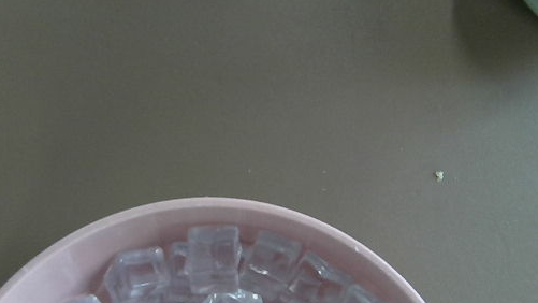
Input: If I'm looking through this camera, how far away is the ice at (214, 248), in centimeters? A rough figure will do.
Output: ~21 centimeters
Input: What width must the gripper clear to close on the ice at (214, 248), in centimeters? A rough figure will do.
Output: ~2 centimeters
